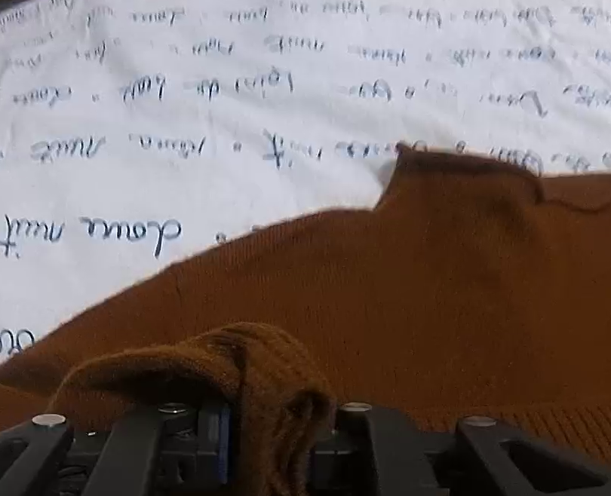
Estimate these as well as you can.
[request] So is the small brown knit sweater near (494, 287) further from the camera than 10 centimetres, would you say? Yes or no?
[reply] yes
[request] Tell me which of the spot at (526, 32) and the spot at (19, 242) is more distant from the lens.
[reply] the spot at (526, 32)
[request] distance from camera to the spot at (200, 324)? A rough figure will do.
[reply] 21 centimetres
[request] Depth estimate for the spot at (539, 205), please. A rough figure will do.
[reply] 25 centimetres
